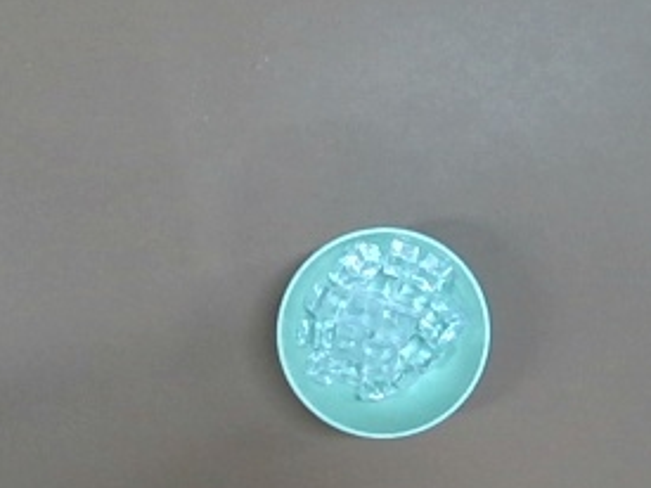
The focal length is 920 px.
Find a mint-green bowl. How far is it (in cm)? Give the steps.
Pixel: (443, 387)
Edge pixels: (278, 332), (488, 332)
Size in pixels = 488 - 278 = 210 px
Real size ≈ 13.5 cm
Distance = focal length × real size / size in pixels = 920 × 13.5 / 210 = 59.1 cm
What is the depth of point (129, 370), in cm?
63.7
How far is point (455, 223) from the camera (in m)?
0.62
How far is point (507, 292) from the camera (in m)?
0.63
